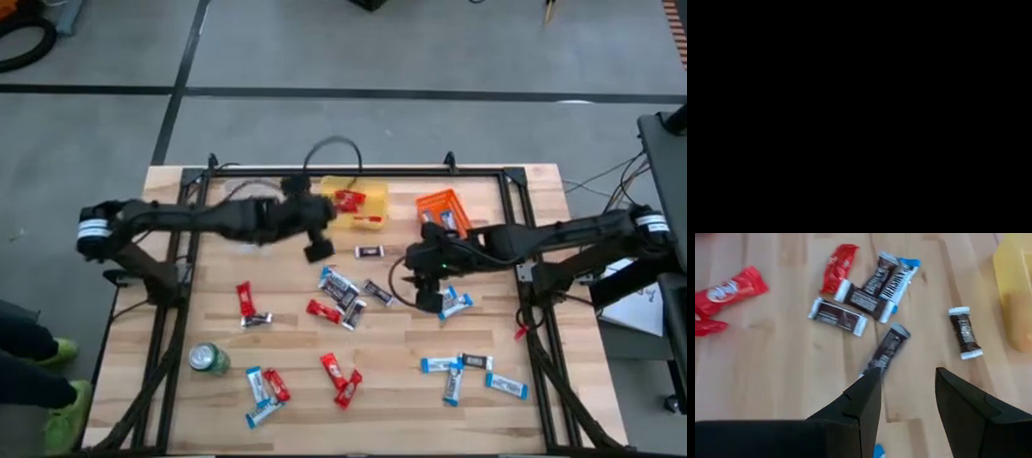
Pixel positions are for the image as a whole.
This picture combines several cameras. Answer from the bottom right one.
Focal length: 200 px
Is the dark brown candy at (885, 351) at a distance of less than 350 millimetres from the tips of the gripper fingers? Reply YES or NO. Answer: YES
